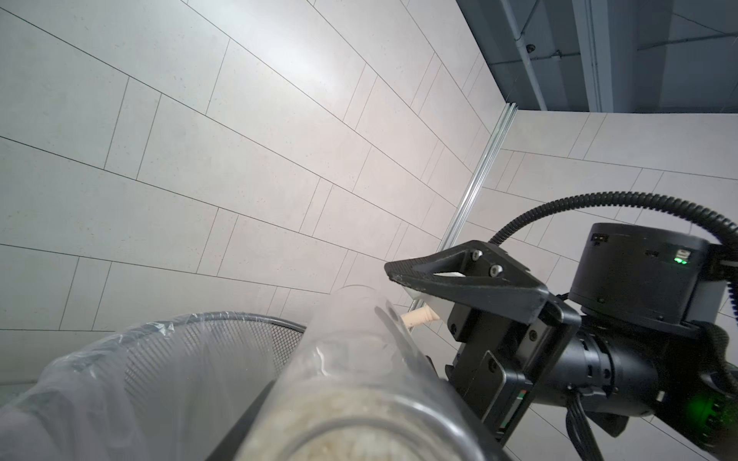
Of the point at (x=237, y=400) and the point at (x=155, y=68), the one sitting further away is the point at (x=155, y=68).
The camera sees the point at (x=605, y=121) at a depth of 72.7 cm.
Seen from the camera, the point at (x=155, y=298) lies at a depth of 47.4 cm.
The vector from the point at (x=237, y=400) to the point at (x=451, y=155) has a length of 80.1 cm.
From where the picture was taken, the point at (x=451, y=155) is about 81.4 cm away.
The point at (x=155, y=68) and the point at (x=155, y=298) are 35.8 cm apart.
